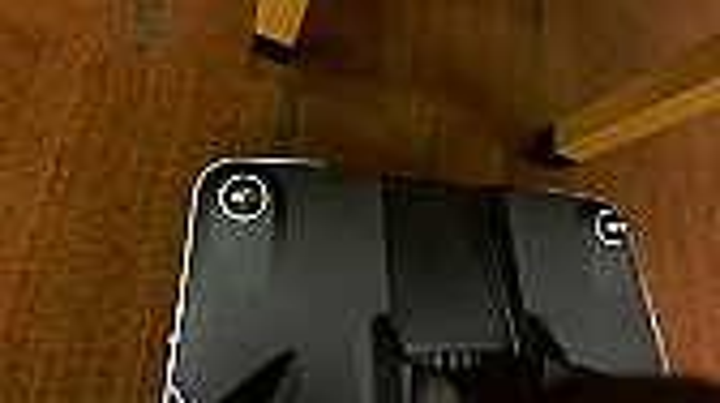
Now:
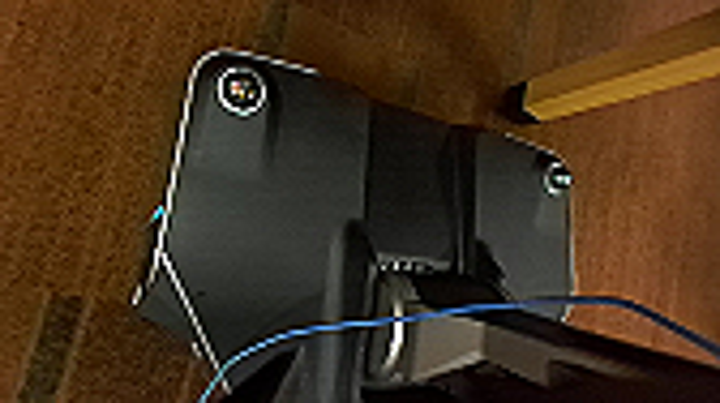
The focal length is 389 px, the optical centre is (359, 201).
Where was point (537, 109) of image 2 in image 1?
[573, 149]
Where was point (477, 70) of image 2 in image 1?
[499, 122]
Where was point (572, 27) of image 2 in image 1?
[592, 61]
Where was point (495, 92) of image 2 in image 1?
[522, 139]
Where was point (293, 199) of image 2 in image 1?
[310, 301]
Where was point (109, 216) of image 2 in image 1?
[142, 332]
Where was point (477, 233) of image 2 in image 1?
[526, 306]
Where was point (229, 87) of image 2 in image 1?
[229, 197]
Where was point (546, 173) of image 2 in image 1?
[596, 222]
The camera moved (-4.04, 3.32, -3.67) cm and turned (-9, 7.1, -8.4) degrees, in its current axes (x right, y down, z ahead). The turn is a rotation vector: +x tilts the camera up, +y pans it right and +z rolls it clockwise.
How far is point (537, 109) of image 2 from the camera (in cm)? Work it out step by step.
Same point in image 1: (573, 149)
Lens distortion: small
Without the rotation = (573, 149) rotated by (9, -7.1, 8.4) degrees = (528, 118)
Shift in x = 528 - 537 = -9 px, too small to triangulate
Estimated depth: about 96.3 cm
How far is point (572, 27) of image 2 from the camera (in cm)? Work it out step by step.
Same point in image 1: (592, 61)
Lens distortion: small
Without the rotation = (592, 61) rotated by (9, -7.1, 8.4) degrees = (565, 33)
Shift in x = 565 - 572 = -7 px, too small to triangulate
Estimated depth: about 115.3 cm
